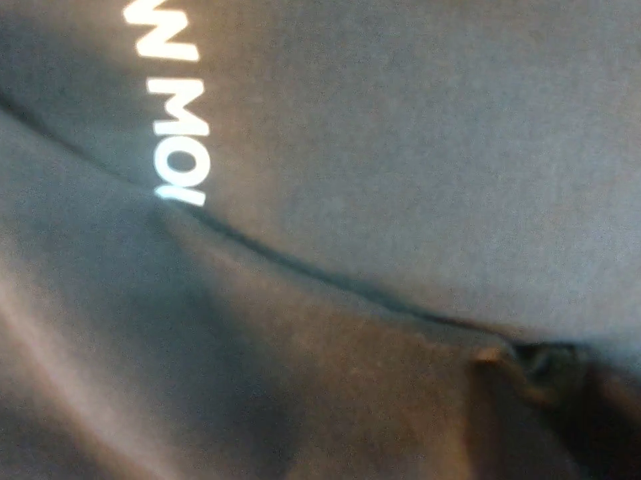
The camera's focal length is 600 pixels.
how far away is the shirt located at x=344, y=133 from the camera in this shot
Around 10 centimetres.
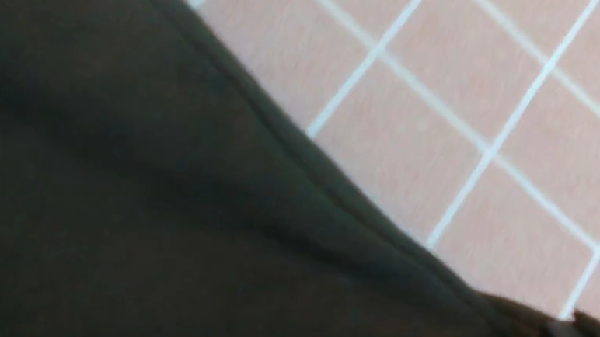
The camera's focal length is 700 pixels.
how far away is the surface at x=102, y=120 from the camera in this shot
Around 18 centimetres.
